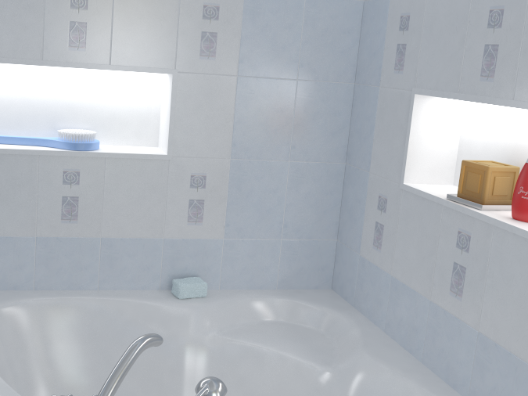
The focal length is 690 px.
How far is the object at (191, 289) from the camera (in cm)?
279.8
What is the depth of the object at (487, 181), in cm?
215.8
